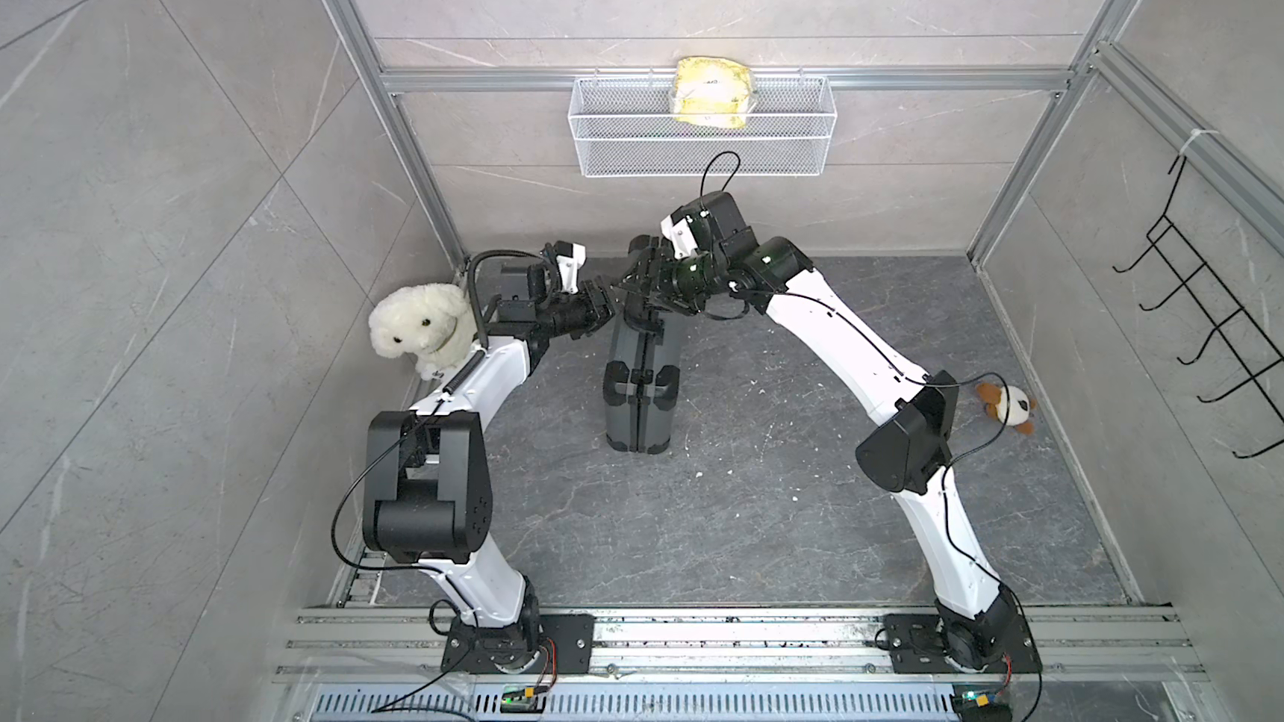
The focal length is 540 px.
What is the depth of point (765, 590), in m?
0.800
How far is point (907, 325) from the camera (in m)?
1.118
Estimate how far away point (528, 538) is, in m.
0.850
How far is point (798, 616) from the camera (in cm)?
78.6
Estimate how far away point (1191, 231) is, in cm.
75.2
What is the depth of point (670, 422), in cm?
94.9
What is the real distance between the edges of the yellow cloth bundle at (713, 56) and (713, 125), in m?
0.106
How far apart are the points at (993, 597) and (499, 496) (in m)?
0.720
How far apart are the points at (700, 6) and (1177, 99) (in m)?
0.699
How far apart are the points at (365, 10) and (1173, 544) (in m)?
1.462
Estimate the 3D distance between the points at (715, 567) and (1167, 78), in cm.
97.5
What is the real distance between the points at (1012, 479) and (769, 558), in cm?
43.5
